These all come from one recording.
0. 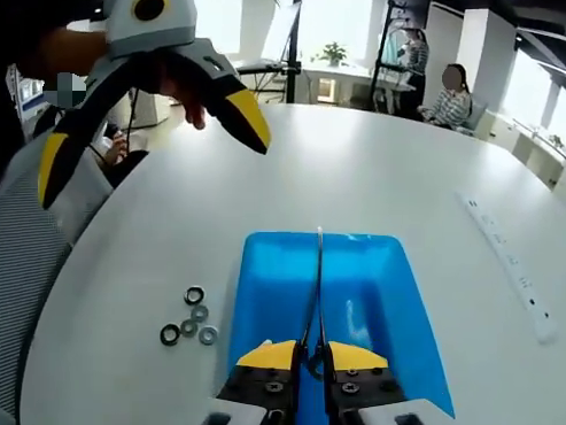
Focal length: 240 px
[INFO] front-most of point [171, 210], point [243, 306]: Point [243, 306]
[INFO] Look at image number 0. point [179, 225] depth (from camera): 26.7 cm
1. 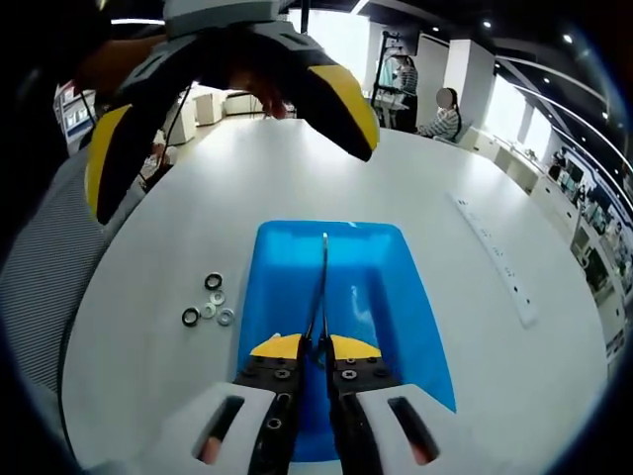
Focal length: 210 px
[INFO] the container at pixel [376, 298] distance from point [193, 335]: 16.6 cm
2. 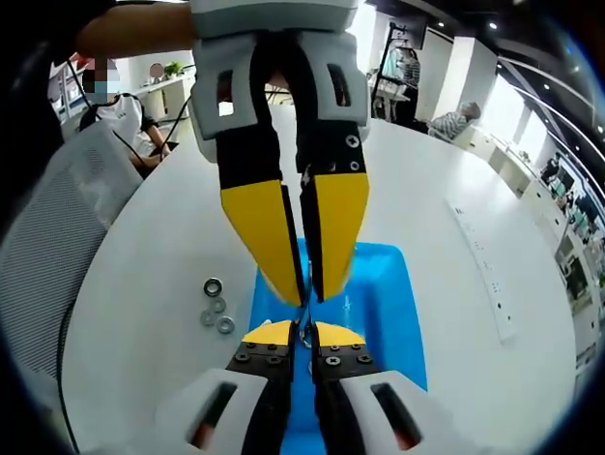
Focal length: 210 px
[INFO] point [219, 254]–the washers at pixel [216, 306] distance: 6.0 cm
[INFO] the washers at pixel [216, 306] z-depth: 16.9 cm
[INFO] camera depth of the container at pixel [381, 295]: 17.9 cm
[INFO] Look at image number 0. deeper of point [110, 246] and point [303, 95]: Point [303, 95]
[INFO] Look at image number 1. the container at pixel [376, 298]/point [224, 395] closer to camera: Point [224, 395]
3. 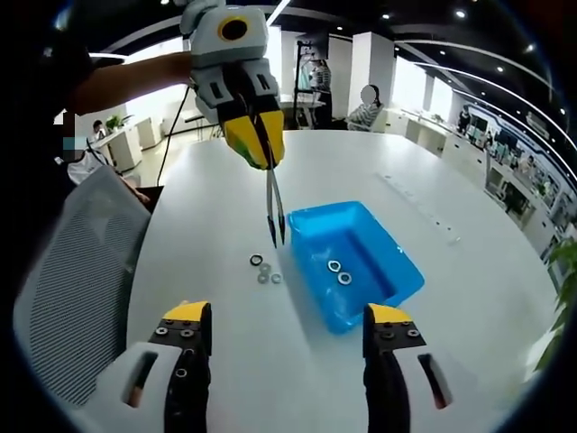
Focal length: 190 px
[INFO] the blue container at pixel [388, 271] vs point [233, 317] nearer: Point [233, 317]
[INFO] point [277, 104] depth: 14.5 cm
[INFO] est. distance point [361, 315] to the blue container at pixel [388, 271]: 10.7 cm
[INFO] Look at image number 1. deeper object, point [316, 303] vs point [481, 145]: Point [481, 145]
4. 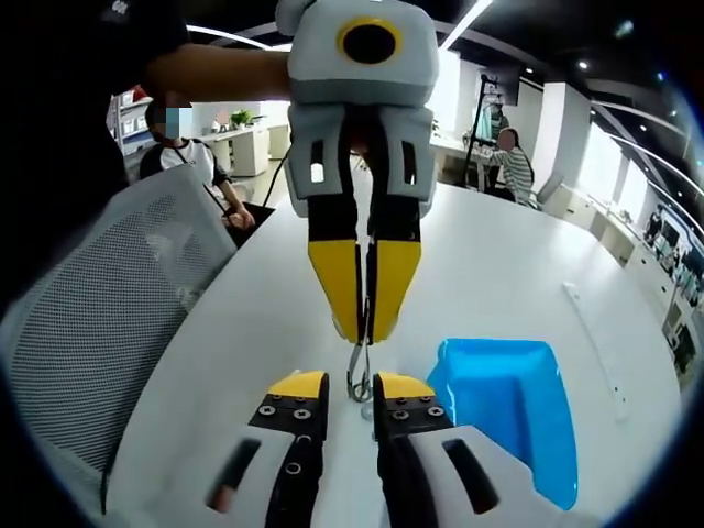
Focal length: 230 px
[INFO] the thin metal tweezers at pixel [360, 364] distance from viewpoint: 19.8 cm
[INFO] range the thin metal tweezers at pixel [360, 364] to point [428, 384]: 6.4 cm
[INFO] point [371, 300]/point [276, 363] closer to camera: Point [371, 300]
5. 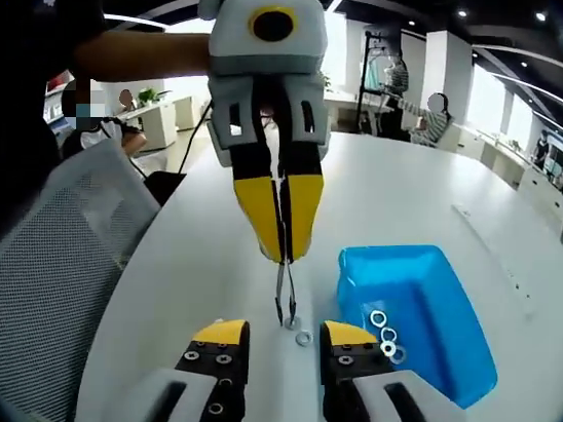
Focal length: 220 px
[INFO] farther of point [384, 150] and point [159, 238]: Point [384, 150]
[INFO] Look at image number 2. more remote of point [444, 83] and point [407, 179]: Point [444, 83]
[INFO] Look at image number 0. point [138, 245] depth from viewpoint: 24.2 cm
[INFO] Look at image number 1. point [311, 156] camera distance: 39.9 cm
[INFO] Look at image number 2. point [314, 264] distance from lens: 7.4 cm
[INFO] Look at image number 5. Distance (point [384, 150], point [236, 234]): 54.8 cm
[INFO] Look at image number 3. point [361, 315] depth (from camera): 15.1 cm
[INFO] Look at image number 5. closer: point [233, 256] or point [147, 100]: Point [233, 256]
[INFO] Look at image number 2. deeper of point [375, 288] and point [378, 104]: Point [378, 104]
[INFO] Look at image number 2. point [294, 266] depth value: 6.8 cm
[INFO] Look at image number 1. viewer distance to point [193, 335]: 14.1 cm
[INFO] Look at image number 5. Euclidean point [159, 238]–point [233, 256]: 12.0 cm
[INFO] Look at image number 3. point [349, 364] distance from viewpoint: 15.3 cm
